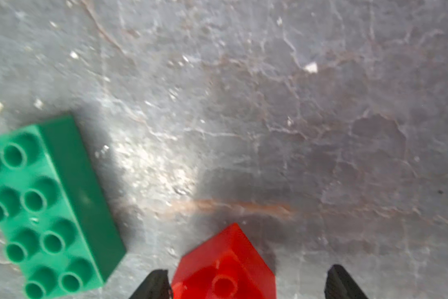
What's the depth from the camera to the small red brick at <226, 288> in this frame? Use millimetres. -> 102 millimetres, roughly.
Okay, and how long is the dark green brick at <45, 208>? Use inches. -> I'd guess 2.4 inches.
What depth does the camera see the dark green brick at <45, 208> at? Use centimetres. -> Approximately 9.8 centimetres.
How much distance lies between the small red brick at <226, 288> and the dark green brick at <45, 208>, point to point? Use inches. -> ~2.8 inches
